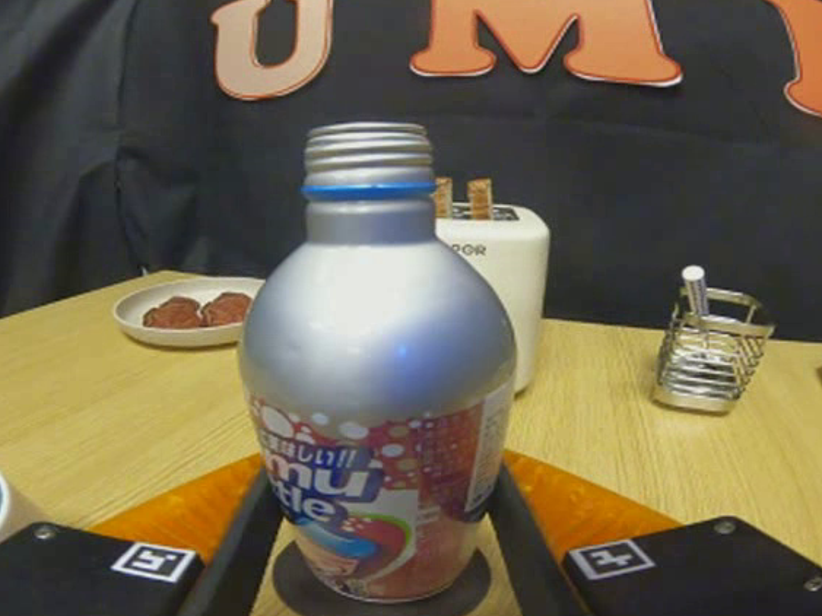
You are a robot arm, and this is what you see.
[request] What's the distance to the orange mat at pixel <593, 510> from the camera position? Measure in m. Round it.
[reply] The orange mat at pixel <593, 510> sits about 0.10 m away.
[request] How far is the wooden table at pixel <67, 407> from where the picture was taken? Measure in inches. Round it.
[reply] Roughly 13 in.
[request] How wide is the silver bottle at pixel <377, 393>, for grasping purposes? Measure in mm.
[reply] It's about 62 mm across.
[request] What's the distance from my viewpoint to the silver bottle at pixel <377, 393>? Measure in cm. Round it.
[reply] Looks like 9 cm.
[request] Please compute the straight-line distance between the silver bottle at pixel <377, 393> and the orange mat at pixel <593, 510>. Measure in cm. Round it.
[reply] Around 7 cm.
